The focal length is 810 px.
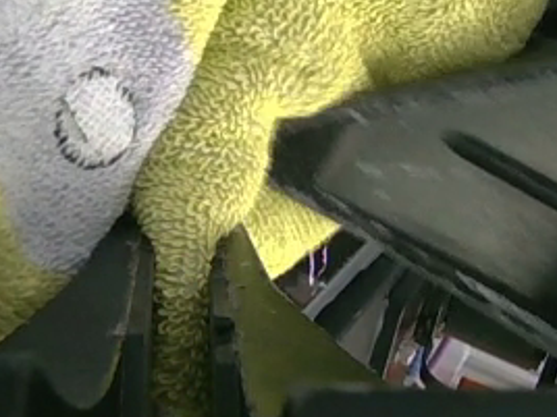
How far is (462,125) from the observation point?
0.146m

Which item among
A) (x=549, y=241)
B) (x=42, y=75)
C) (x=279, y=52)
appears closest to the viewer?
(x=42, y=75)

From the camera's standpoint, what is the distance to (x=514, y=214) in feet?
0.503

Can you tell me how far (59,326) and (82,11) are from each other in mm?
45

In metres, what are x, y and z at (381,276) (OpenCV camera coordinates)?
(0.046, 0.031, 0.383)

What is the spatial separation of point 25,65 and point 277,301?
45 mm

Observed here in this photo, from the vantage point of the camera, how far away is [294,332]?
0.092 meters

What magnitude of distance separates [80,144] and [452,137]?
68mm

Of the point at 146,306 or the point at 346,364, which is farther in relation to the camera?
the point at 146,306

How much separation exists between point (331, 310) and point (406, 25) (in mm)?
211

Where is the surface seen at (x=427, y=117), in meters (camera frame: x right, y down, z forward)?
(0.026, -0.016, 0.145)

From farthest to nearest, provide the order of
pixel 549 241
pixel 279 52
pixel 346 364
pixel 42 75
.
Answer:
pixel 549 241 → pixel 279 52 → pixel 42 75 → pixel 346 364

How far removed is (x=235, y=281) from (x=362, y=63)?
0.056 m

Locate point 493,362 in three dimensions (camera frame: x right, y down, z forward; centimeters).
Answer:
(11.8, 8.4, 47.2)

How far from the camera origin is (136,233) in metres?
0.130

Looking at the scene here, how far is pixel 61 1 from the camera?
0.344 feet

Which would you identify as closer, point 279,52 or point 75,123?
point 75,123

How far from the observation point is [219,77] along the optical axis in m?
0.133

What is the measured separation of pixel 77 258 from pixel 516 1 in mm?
93

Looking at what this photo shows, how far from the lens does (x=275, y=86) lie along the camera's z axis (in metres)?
0.136

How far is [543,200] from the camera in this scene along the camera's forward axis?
15.3cm

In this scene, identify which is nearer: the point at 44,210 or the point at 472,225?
the point at 44,210

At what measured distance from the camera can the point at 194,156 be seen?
0.129 metres
